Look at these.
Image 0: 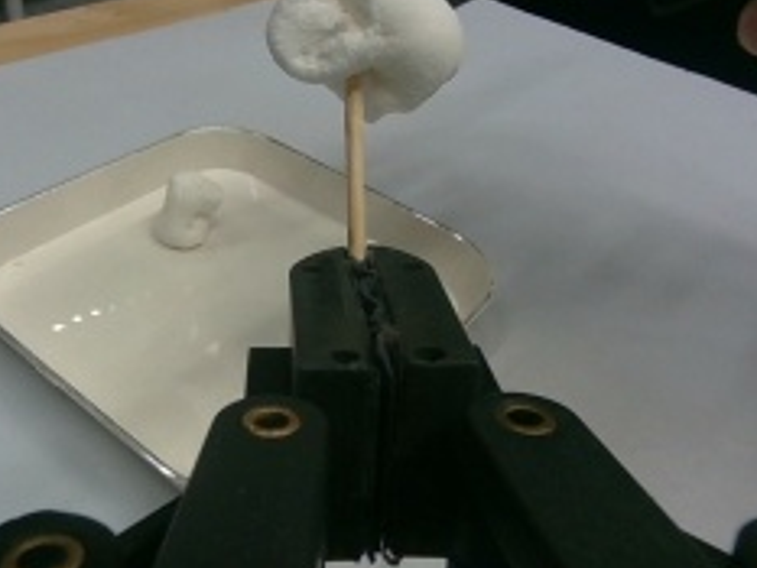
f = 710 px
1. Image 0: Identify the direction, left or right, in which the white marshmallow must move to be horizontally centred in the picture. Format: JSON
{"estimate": "right"}
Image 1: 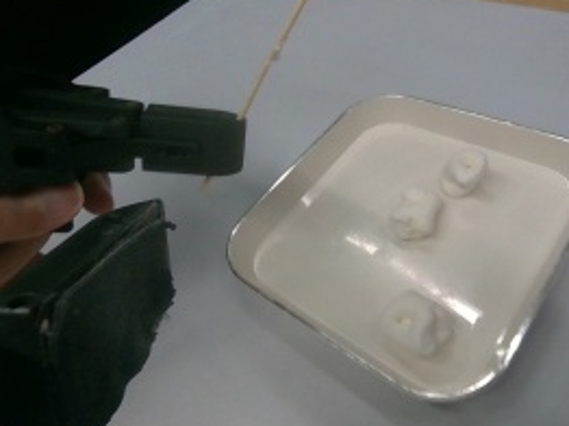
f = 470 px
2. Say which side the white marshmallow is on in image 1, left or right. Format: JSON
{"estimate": "right"}
